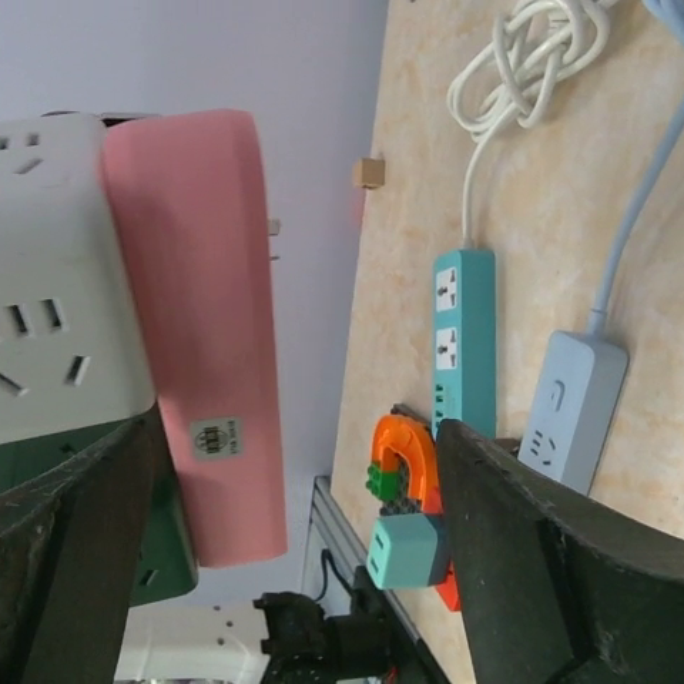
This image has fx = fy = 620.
Prompt: If a robot sorting these two by position mixed up its rule and ordered them left-to-right instead of right-to-left, which comes first, the teal power strip or the plug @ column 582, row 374?
Response: the teal power strip

Prompt: If the plug tows the teal power strip behind it, which way is the pair heading in the image, right or left?
Response: right

Prompt: If you crop this photo from the top edge downward, is the teal power strip the last of the two to be cut away, compared with the plug?
Response: no

